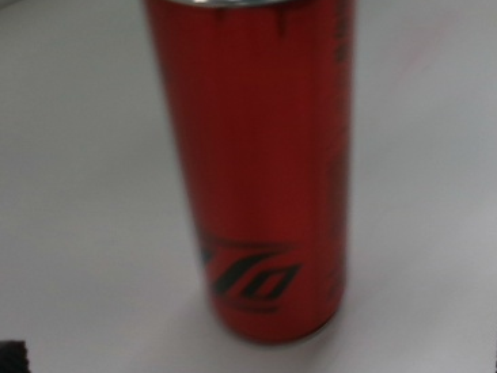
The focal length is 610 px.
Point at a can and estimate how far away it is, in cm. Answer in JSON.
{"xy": [261, 132], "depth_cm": 14.9}
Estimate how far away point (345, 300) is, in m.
0.220
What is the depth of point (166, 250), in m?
0.244
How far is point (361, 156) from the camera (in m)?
0.267
